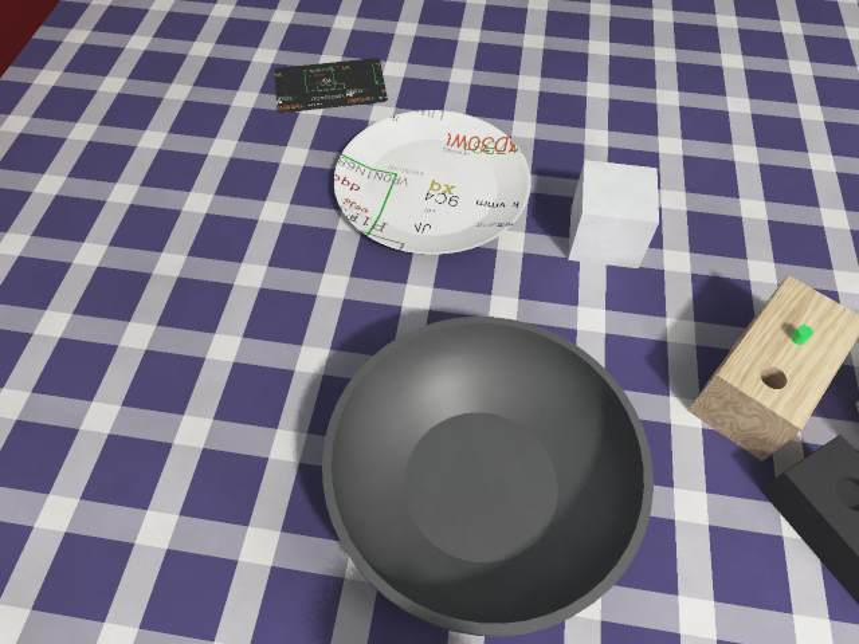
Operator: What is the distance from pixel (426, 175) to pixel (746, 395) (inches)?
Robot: Roughly 10 inches
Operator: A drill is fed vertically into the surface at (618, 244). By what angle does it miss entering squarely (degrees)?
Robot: Roughly 90°
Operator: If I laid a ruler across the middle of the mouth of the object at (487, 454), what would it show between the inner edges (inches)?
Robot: Roughly 6 inches
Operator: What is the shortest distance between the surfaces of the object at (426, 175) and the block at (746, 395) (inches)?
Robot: Roughly 6 inches
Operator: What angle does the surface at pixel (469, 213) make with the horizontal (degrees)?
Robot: Roughly 0°
